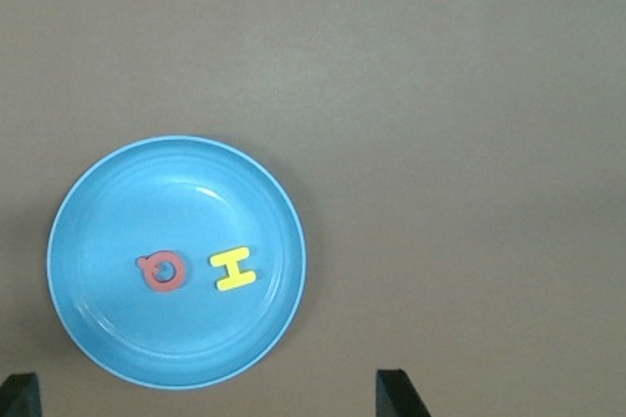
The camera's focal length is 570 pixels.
please estimate depth for the blue plate at column 177, row 251

approximately 45.5 cm

Which way should I jog the tool to line it up with the blue plate at column 177, row 251, left or right?

left

